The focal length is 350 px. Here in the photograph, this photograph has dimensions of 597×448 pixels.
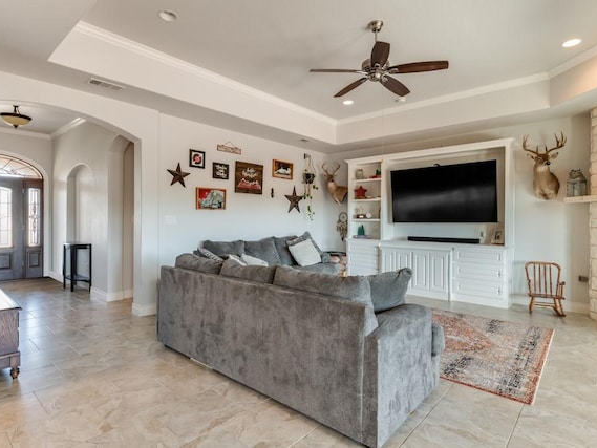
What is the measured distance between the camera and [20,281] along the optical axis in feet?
22.5

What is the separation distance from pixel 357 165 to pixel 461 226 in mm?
2151

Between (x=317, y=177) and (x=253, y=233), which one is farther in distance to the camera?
(x=317, y=177)

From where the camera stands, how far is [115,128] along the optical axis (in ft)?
13.8

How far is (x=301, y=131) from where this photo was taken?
18.8ft

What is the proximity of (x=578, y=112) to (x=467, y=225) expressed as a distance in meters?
2.02

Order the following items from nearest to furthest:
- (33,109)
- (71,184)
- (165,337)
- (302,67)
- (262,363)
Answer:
1. (262,363)
2. (165,337)
3. (302,67)
4. (33,109)
5. (71,184)

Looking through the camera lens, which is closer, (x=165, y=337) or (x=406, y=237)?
(x=165, y=337)

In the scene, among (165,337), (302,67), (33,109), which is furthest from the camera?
(33,109)

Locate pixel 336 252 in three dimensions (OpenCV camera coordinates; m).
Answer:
(0.74, 0.56, 6.96)

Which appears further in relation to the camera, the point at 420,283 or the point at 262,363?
the point at 420,283

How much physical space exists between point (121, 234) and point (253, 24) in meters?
3.80

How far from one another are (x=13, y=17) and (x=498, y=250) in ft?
18.8

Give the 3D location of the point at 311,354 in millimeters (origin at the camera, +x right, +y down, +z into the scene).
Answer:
(75, 788, 2118)

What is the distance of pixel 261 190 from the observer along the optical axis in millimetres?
5982

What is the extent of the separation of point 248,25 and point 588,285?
524cm

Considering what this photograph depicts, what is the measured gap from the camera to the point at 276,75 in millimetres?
4381

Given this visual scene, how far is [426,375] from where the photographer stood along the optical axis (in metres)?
2.38

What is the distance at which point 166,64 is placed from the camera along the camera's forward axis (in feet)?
12.8

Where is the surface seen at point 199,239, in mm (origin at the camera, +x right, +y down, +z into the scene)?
(-1452, 232, 5096)

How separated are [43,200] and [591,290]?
31.6 feet

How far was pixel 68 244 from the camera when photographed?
5.99 metres

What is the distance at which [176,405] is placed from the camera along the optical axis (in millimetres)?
2338
